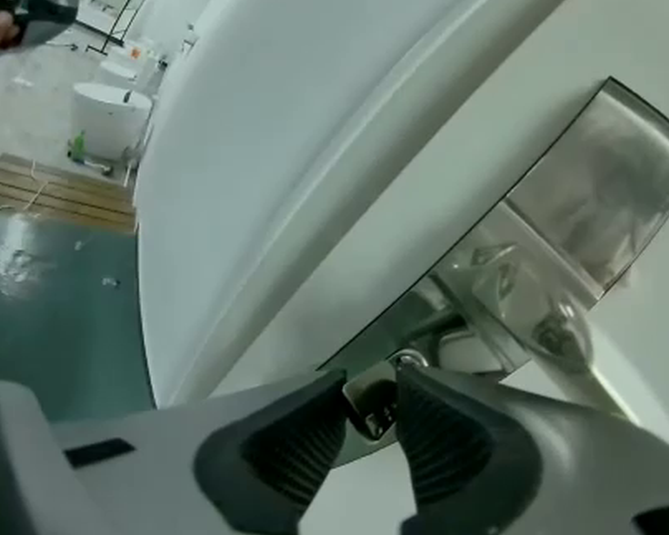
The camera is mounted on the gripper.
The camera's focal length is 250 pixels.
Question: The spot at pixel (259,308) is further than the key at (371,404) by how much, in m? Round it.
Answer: ~0.19 m

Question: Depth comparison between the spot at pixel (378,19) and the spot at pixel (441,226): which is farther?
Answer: the spot at pixel (378,19)

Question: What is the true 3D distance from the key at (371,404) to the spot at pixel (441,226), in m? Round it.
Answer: ~0.10 m

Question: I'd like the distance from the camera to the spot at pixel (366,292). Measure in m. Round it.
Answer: ~0.16 m

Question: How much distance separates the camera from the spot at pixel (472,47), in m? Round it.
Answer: ~0.15 m

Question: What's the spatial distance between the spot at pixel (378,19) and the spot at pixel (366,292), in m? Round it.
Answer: ~0.39 m

